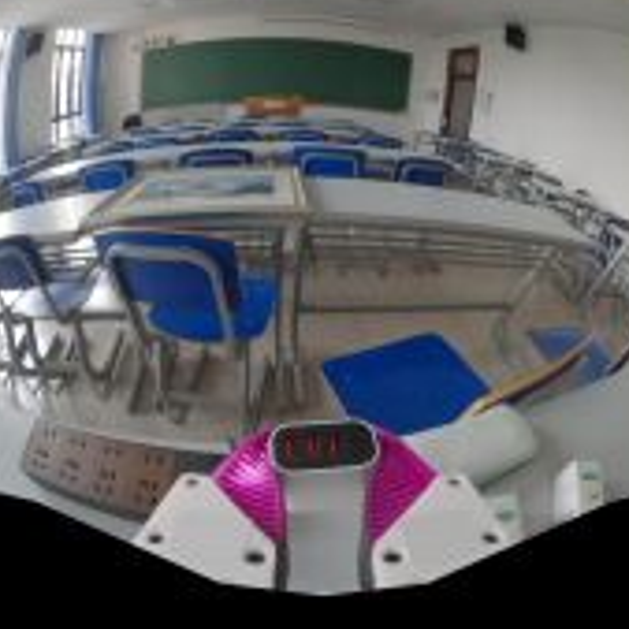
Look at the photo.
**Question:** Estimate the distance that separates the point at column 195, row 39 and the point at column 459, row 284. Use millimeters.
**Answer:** 6508 mm

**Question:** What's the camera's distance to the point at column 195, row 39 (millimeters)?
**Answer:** 4235 mm

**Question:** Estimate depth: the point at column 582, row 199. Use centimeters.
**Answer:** 205 cm

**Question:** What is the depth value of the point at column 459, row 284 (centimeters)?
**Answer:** 211 cm

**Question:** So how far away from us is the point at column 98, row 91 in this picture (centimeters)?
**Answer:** 429 cm

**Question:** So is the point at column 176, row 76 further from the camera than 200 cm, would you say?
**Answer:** yes

